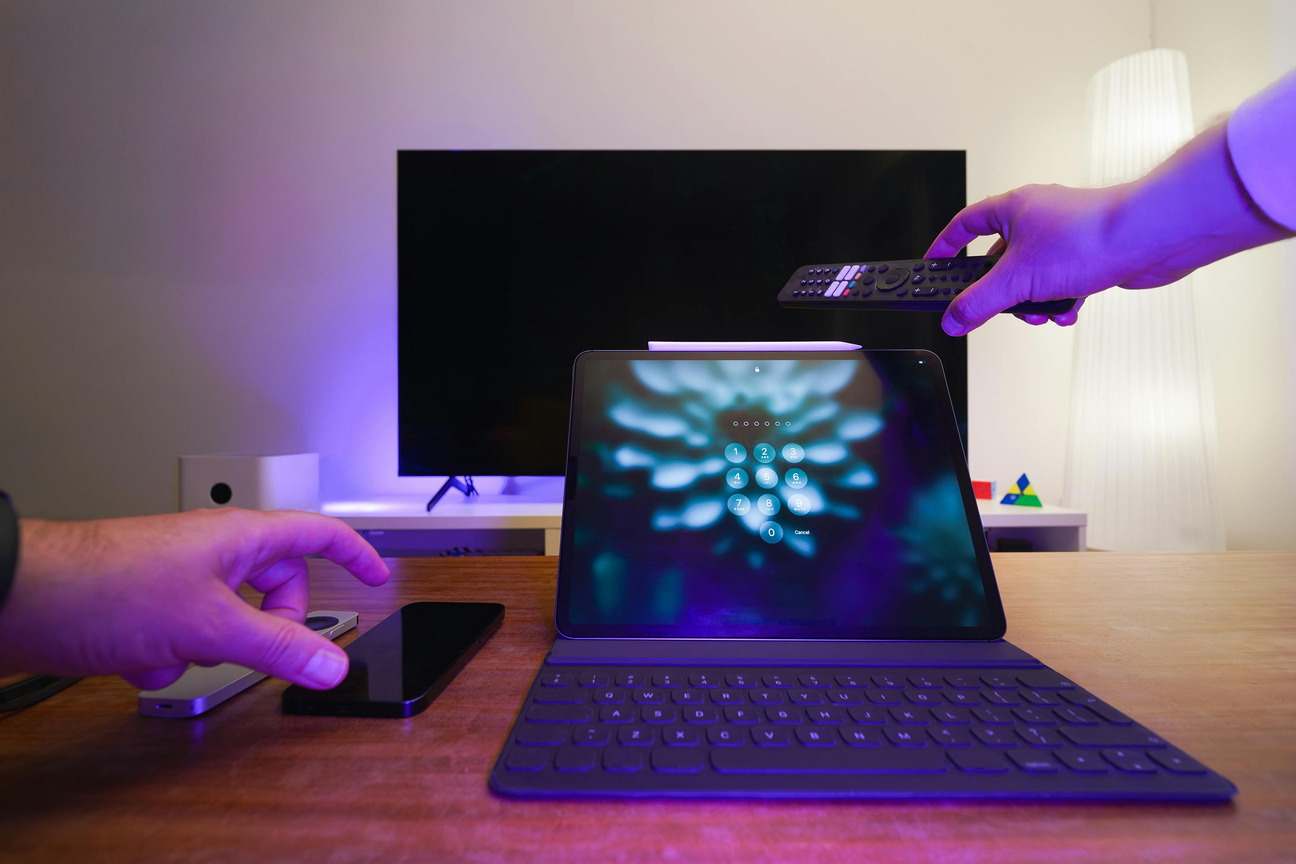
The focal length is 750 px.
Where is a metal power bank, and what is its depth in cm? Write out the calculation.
Pixel: (226, 678)
Edges: (143, 714), (355, 613)
Apparent size = sqrt((355 - 143)^2 + (714 - 613)^2) = 235 px
Physical size: about 11.1 cm
Distance = focal length * physical size / apparent size = 750 * 11.1 / 235 = 35.4 cm
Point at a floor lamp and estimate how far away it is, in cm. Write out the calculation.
Pixel: (1141, 347)
Edges: (1137, 56), (1145, 545)
Apparent size = sqrt((1145 - 1137)^2 + (545 - 56)^2) = 489 px
Physical size: about 94.0 cm
Distance = focal length * physical size / apparent size = 750 * 94.0 / 489 = 144.2 cm
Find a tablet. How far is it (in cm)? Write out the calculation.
Pixel: (770, 499)
Edges: (568, 483), (980, 522)
Apparent size = sqrt((980 - 568)^2 + (522 - 483)^2) = 414 px
Physical size: about 24.6 cm
Distance = focal length * physical size / apparent size = 750 * 24.6 / 414 = 44.6 cm
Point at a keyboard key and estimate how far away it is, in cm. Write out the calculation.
Pixel: (828, 761)
Edges: (712, 761), (942, 761)
Apparent size = 942 - 712 = 230 px
Physical size: about 9.0 cm
Distance = focal length * physical size / apparent size = 750 * 9.0 / 230 = 29.3 cm
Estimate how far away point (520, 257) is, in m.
1.599
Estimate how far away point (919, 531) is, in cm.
43.7
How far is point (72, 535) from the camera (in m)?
0.297
